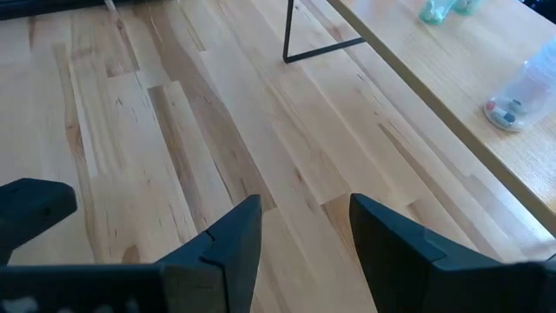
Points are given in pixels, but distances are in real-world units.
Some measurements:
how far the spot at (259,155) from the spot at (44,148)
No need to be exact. I'd say 248 mm.
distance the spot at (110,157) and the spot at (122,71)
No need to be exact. Best guess: 143 mm.
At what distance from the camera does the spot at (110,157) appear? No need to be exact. Maybe 324 mm.
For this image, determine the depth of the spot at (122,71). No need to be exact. 395 mm from the camera.
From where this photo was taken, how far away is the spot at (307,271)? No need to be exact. It's about 277 mm away.
